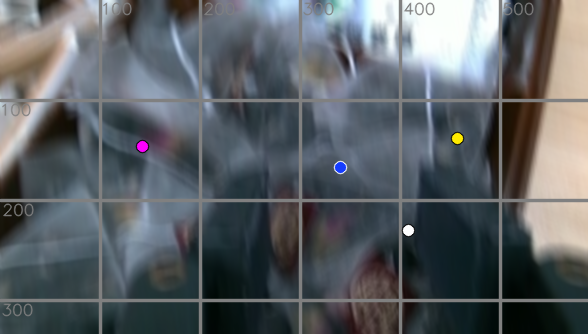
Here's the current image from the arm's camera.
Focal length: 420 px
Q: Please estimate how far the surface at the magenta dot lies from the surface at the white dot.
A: 0.079 m
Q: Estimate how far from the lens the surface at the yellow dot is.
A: 0.119 m
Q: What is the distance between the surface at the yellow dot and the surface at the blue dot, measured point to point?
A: 0.035 m
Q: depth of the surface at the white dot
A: 0.108 m
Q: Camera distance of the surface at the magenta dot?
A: 0.126 m
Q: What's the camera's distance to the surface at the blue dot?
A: 0.114 m
